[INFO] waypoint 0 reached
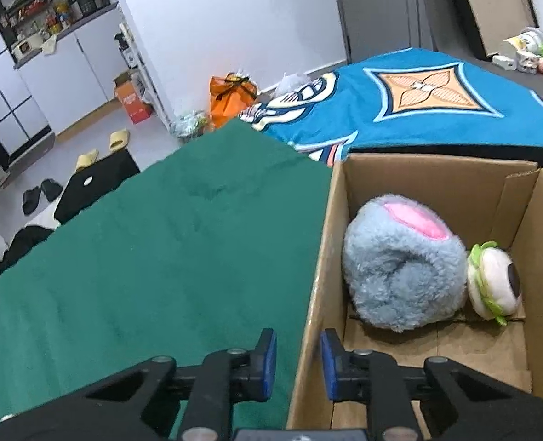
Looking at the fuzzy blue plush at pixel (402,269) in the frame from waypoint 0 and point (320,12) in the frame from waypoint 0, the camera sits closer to the fuzzy blue plush at pixel (402,269) in the frame from waypoint 0.
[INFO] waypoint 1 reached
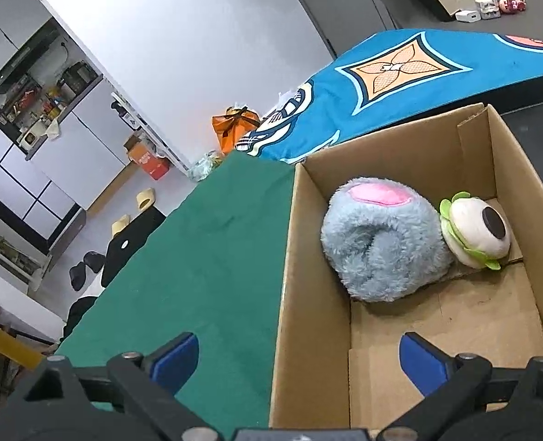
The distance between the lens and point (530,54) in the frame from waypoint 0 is 504 mm.
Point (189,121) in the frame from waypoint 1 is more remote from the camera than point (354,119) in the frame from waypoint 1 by 973 mm.
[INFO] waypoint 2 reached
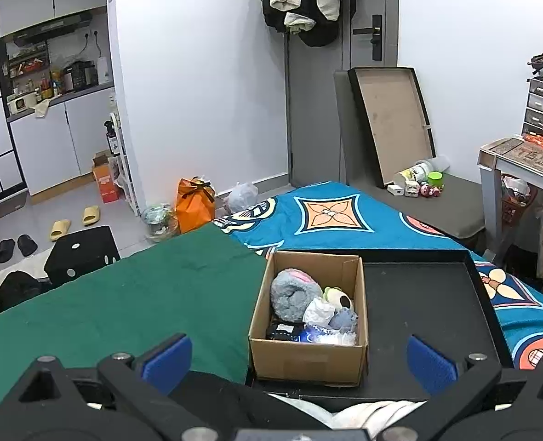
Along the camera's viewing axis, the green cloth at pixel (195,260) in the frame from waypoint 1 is 455 mm out.
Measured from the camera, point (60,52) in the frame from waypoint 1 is 2173 mm away.
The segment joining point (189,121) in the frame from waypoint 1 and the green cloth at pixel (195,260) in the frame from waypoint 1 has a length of 1122 mm.
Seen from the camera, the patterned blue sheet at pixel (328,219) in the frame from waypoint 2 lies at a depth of 849 mm.
